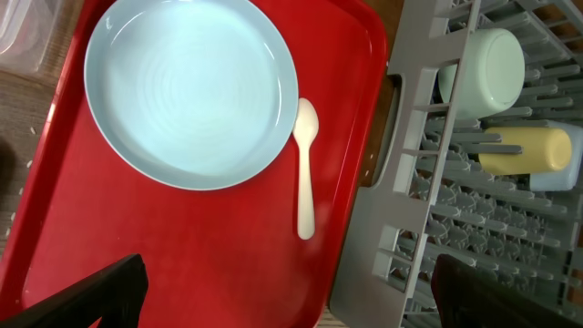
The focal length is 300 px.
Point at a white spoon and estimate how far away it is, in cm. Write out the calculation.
Pixel: (306, 169)
Edge pixels: (301, 239), (306, 99)
Apparent size = √((306 − 301)² + (239 − 99)²) = 140 px
Actual size ≈ 15.6 cm
Distance = focal length × actual size ÷ apparent size = 300 × 15.6 ÷ 140 = 33.4 cm
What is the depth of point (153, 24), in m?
0.258
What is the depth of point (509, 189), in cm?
38.5
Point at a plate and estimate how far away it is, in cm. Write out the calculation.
Pixel: (190, 91)
Edge pixels: (86, 95), (297, 95)
Apparent size = 297 − 86 = 211 px
Actual size ≈ 18.4 cm
Distance = focal length × actual size ÷ apparent size = 300 × 18.4 ÷ 211 = 26.2 cm
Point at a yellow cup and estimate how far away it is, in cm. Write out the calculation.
Pixel: (527, 149)
Edge pixels: (525, 127), (525, 173)
Apparent size = 173 − 127 = 46 px
Actual size ≈ 6.3 cm
Distance = focal length × actual size ÷ apparent size = 300 × 6.3 ÷ 46 = 41.1 cm
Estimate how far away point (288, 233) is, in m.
0.334
